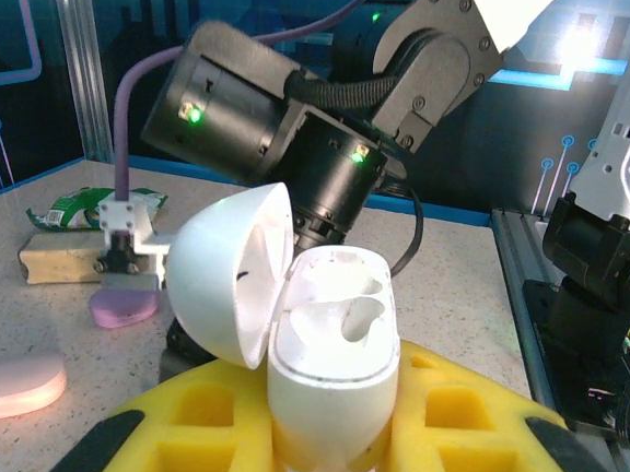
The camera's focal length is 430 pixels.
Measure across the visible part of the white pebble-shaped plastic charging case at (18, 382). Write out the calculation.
True size ~ 4.1 cm
Edge pixels: (13, 359), (25, 412)
Size in pixels = sqrt((25 - 13)**2 + (412 - 359)**2) = 54 px
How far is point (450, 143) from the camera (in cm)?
67.2
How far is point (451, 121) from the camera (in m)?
0.658
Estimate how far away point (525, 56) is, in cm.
59.9
